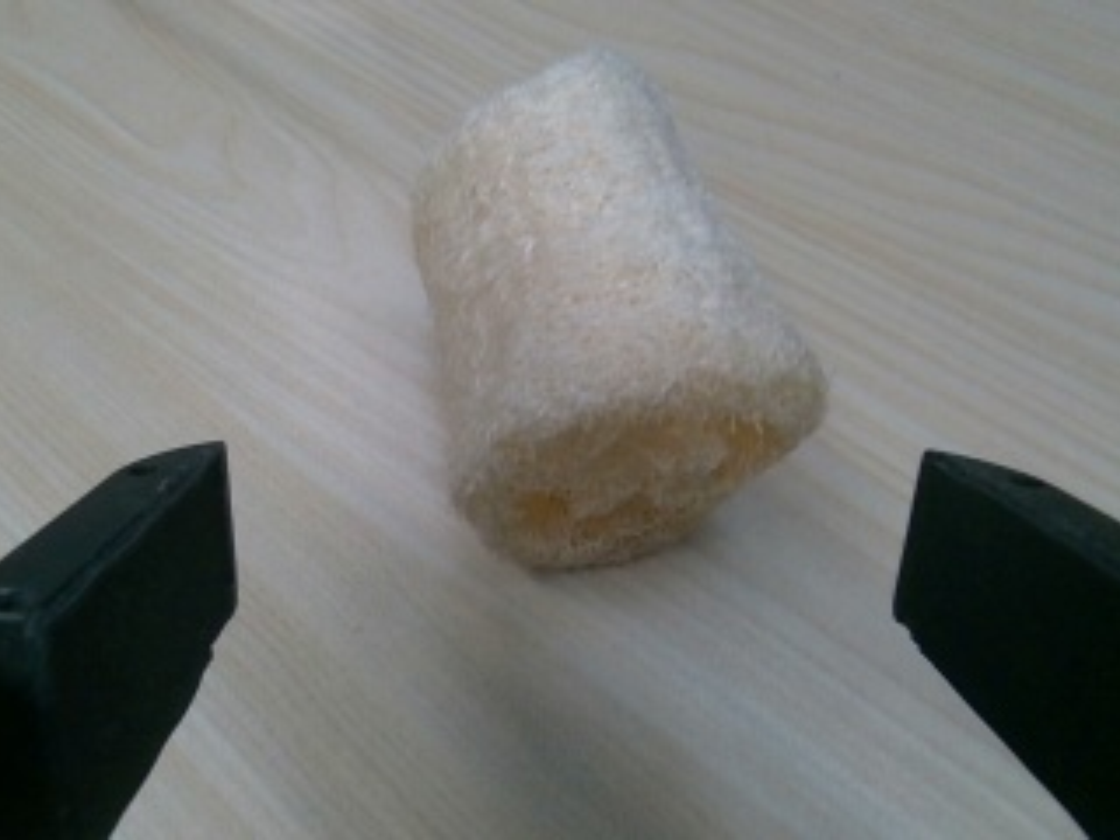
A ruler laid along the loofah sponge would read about 8.5 cm.
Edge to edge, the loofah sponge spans 5.3 cm.
